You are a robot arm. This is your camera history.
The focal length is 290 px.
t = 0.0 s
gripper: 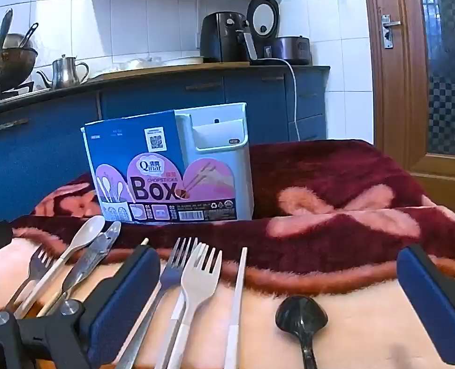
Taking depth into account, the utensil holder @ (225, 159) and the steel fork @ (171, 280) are thirteen centimetres apart.
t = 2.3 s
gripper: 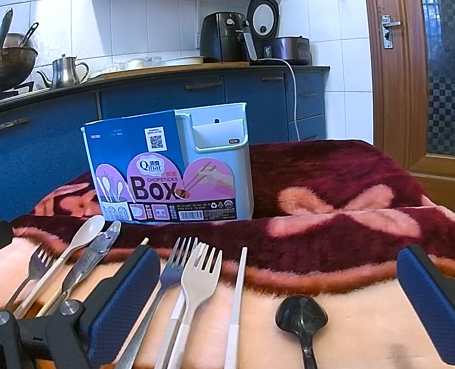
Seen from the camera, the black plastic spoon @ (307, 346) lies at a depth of thirteen centimetres.
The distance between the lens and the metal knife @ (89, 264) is twenty-three centimetres.
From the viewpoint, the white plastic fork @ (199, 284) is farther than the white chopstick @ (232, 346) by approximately five centimetres.
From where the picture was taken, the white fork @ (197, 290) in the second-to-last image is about nineteen centimetres away.
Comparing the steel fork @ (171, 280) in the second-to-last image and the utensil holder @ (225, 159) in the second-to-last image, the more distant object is the utensil holder.
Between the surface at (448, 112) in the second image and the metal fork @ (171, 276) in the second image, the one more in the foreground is the metal fork @ (171, 276) in the second image.
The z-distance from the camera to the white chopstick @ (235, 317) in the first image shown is sixteen centimetres.
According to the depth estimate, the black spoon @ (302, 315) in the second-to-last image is fourteen centimetres from the camera.
